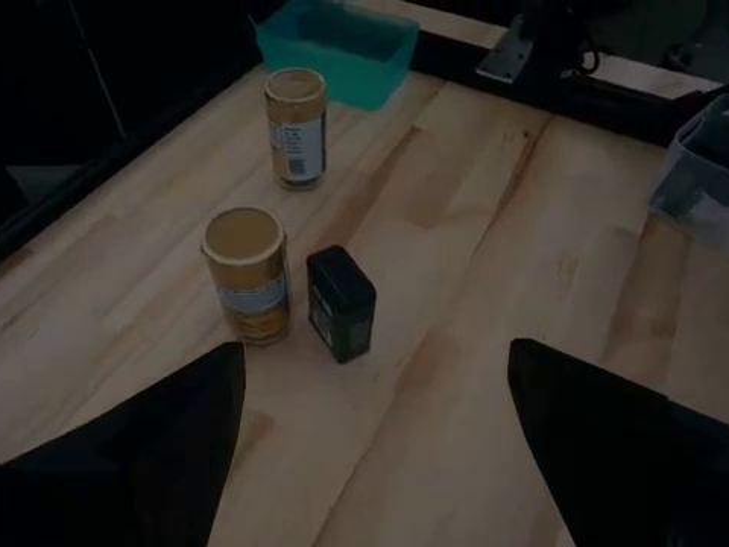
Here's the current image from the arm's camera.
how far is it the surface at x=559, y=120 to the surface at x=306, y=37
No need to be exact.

38 cm

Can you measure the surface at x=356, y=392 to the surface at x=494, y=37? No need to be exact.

62 cm

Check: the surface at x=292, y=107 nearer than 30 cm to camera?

no

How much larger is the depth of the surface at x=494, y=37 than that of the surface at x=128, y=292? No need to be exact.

32 cm

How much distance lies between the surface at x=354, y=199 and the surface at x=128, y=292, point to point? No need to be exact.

25 cm

